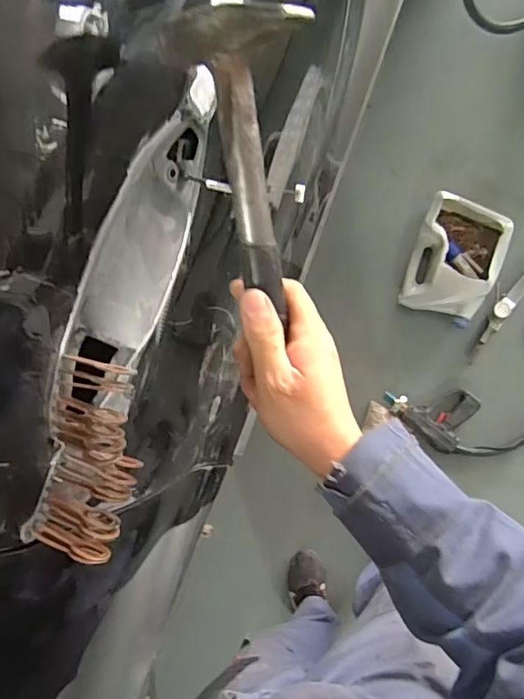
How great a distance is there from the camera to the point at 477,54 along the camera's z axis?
157.4 centimetres

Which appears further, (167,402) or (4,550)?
(167,402)

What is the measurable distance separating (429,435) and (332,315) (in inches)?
18.08

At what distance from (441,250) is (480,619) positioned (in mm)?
1260

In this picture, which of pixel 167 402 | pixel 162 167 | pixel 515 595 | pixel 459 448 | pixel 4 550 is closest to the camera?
pixel 515 595

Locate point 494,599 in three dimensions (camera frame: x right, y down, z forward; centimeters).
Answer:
(16.3, 17.7, 31.4)

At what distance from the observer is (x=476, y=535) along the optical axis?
34.4cm

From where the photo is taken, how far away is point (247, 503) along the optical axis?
143.5 cm

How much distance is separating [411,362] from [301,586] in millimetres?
725

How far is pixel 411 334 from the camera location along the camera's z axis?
1.474m

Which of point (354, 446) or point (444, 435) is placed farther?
point (444, 435)

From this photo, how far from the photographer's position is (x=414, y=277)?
1.469 meters

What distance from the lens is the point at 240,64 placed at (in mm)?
328

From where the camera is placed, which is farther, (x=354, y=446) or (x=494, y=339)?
(x=494, y=339)

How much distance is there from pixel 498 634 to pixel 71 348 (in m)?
0.353

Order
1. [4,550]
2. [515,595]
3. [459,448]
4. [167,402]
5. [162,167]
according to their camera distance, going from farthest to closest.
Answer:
1. [459,448]
2. [167,402]
3. [162,167]
4. [4,550]
5. [515,595]

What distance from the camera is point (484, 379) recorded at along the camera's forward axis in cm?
141.5

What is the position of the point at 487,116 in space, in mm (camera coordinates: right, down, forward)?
(699, -690, 1596)

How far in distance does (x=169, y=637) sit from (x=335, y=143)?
3.742 ft

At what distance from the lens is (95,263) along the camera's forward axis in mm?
392

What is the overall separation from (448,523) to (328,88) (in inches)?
23.45

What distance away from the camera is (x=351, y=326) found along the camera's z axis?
155.1 cm

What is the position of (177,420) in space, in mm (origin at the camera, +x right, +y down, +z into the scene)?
(-84, 83, 572)
